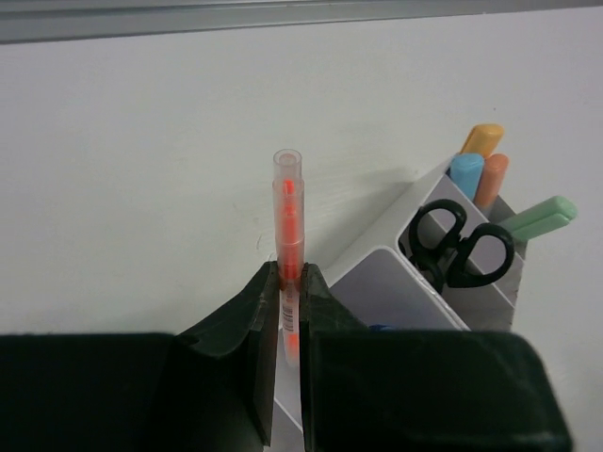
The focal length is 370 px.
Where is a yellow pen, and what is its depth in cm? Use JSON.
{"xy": [484, 137], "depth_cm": 27.4}
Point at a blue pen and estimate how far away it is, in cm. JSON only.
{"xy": [467, 165], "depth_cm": 26.5}
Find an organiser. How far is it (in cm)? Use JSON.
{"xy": [371, 278], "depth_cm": 21.1}
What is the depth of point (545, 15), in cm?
49.0
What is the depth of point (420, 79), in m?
0.410
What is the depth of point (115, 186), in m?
0.302
